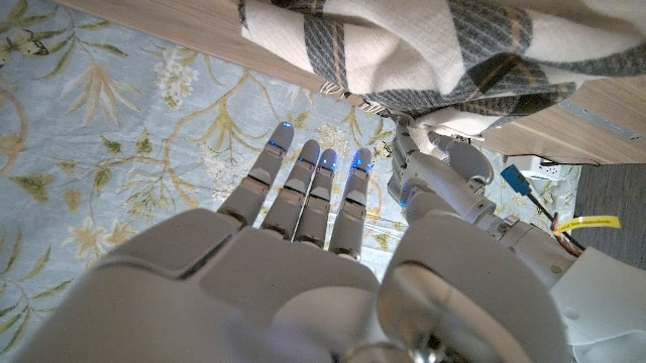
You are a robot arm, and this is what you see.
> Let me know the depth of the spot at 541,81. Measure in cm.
about 19.1 cm
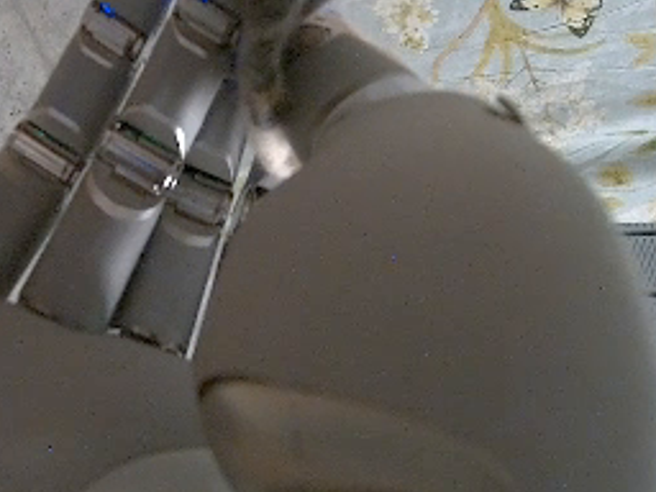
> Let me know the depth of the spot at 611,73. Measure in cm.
about 71.9 cm
